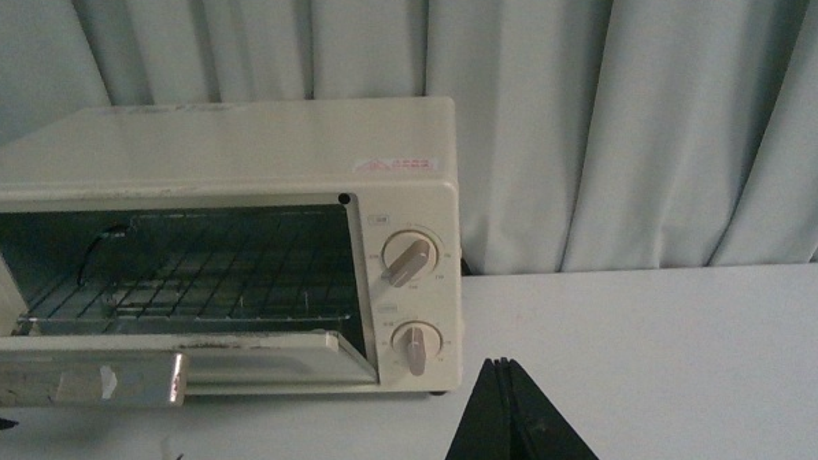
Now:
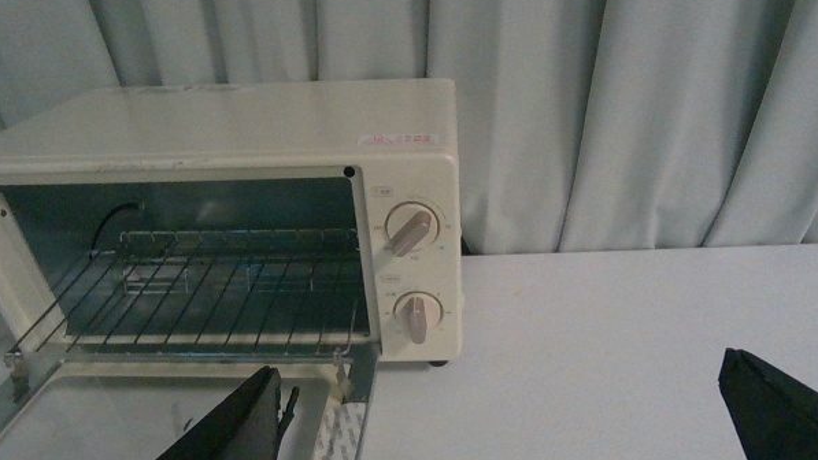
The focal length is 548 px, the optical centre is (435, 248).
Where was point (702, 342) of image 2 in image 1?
[710, 368]
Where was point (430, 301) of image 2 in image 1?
[429, 331]
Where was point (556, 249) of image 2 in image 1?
[559, 269]
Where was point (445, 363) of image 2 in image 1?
[445, 393]
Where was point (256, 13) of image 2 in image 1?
[250, 30]
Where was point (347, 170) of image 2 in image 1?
[342, 197]
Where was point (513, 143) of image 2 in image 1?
[514, 161]
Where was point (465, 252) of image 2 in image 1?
[465, 274]
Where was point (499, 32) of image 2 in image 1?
[500, 49]
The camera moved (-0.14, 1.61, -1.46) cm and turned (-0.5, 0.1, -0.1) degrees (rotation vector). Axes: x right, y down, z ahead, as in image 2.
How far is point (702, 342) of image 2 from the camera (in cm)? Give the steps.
In image 1: (710, 368)
Lens distortion: small
Without the rotation = (710, 368) rotated by (0.5, -0.1, 0.1) degrees = (708, 363)
Shift in y = 363 - 342 = 21 px
Pixels from centre = 363 - 248 = 115 px
Depth = (focal length * move down - pixels from centre * move ahead) / shift = (548 * 1.61 - 115 * (-1.46)) / 21 = (882.28 - (-167.9)) / 21 = 1050.18 / 21 = 50.0 cm
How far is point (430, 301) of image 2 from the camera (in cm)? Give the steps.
In image 1: (429, 331)
Lens distortion: small
Without the rotation = (429, 331) rotated by (0.5, -0.1, 0.1) degrees = (428, 326)
Shift in y = 326 - 301 = 25 px
Pixels from centre = 326 - 248 = 78 px
Depth = (focal length * move down - pixels from centre * move ahead) / shift = (548 * 1.61 - 78 * (-1.46)) / 25 = (882.28 - (-113.88)) / 25 = 996.16 / 25 = 39.8 cm
